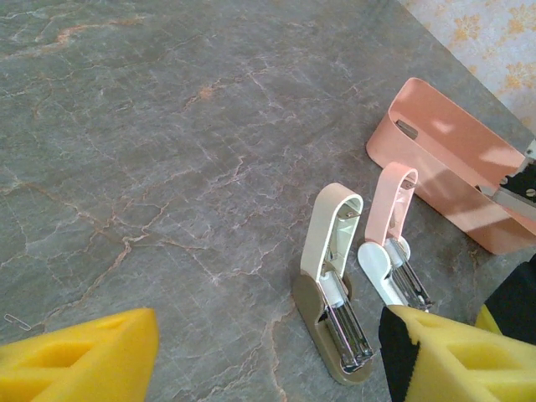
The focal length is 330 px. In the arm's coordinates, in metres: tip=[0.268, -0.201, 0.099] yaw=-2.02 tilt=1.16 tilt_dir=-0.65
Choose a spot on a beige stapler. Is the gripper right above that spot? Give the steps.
Beige stapler: pixel (335, 276)
Where the gripper would land: (194, 377)
Gap right in the picture ≈ 0.072 m
Gap up in the picture ≈ 0.055 m
Picture right, in the arm's axes = (cos(yaw), sin(yaw)) = (cos(-2.02), sin(-2.02)) = (-0.434, -0.901)
Picture up, in the arm's axes = (-sin(yaw), cos(yaw)) = (0.901, -0.434)
Move = gap right × picture right + gap up × picture up = 0.072 × (-0.434, -0.901) + 0.055 × (0.901, -0.434) = (0.018, -0.089) m
New position = tip + move = (0.268, -0.201) + (0.018, -0.089) = (0.286, -0.290) m
Distance to move = √(0.018² + (-0.089)²) = 0.091 m
Lined up (within 0.02 m)? 0.091 ≥ 0.02, so no
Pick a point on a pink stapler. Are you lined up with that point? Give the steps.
Pink stapler: pixel (392, 243)
Where the gripper would land: (194, 377)
Gap right in the picture ≈ 0.122 m
Gap up in the picture ≈ 0.088 m
Picture right, in the arm's axes = (cos(yaw), sin(yaw)) = (cos(-2.02), sin(-2.02)) = (-0.434, -0.901)
Picture up, in the arm's axes = (-sin(yaw), cos(yaw)) = (0.901, -0.434)
Move = gap right × picture right + gap up × picture up = 0.122 × (-0.434, -0.901) + 0.088 × (0.901, -0.434) = (0.026, -0.148) m
New position = tip + move = (0.268, -0.201) + (0.026, -0.148) = (0.294, -0.349) m
Distance to move = √(0.026² + (-0.148)²) = 0.150 m
Lined up (within 0.02 m)? 0.150 ≥ 0.02, so no
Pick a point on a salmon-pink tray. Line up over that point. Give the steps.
Salmon-pink tray: pixel (444, 167)
Where the gripper would land: (194, 377)
Gap right in the picture ≈ 0.181 m
Gap up in the picture ≈ 0.163 m
Picture right, in the arm's axes = (cos(yaw), sin(yaw)) = (cos(-2.02), sin(-2.02)) = (-0.434, -0.901)
Picture up, in the arm's axes = (-sin(yaw), cos(yaw)) = (0.901, -0.434)
Move = gap right × picture right + gap up × picture up = 0.181 × (-0.434, -0.901) + 0.163 × (0.901, -0.434) = (0.068, -0.234) m
New position = tip + move = (0.268, -0.201) + (0.068, -0.234) = (0.336, -0.435) m
Distance to move = √(0.068² + (-0.234)²) = 0.244 m
Already lined up (within 0.02 m)? 0.244 ≥ 0.02, so no
